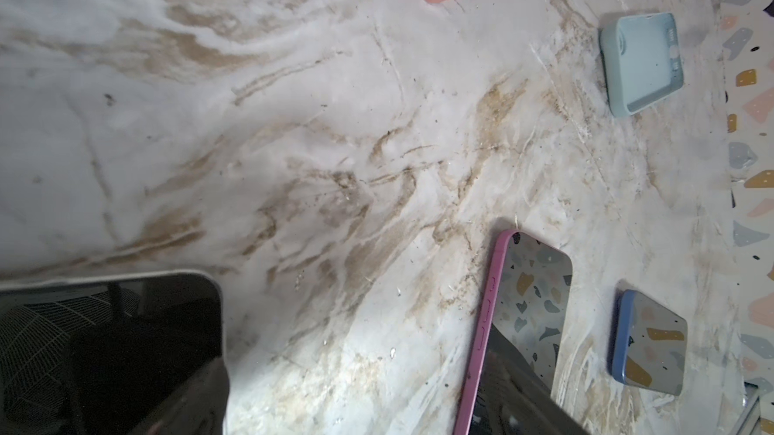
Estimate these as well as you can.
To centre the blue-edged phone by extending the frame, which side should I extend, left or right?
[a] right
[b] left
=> [a]
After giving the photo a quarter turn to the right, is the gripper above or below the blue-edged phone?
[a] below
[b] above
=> [b]
